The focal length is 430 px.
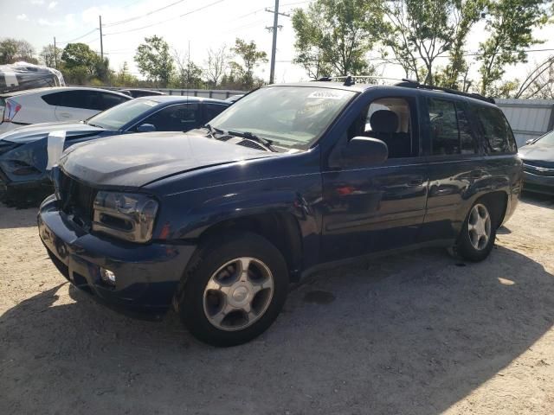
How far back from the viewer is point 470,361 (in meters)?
2.90

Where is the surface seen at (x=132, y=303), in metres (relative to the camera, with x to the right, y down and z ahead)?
(-0.81, 0.54, 2.43)

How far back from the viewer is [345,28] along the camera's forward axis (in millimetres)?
29406

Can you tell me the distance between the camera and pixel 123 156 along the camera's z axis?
9.29ft

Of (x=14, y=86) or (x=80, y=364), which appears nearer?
(x=80, y=364)

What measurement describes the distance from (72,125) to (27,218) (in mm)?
1635

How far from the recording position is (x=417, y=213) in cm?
375

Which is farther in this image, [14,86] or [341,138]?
[14,86]

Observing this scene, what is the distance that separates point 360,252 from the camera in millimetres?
3461

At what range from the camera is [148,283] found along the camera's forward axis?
7.84 ft

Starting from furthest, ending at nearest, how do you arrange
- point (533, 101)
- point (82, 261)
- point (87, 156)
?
point (533, 101)
point (87, 156)
point (82, 261)

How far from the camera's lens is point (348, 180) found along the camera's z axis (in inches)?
125

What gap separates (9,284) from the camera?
3525mm

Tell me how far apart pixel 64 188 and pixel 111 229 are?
809 millimetres

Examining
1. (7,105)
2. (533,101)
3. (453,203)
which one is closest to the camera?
(453,203)

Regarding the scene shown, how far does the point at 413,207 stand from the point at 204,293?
2009mm

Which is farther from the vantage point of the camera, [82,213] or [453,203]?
[453,203]

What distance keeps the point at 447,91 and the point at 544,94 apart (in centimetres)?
2914

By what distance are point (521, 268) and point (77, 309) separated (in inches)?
174

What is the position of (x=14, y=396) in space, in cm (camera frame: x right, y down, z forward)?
(-139, 100, 228)

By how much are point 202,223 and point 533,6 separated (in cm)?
2124

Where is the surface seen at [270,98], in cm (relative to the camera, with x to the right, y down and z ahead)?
(-6, -99, 391)

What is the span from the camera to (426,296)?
387 cm
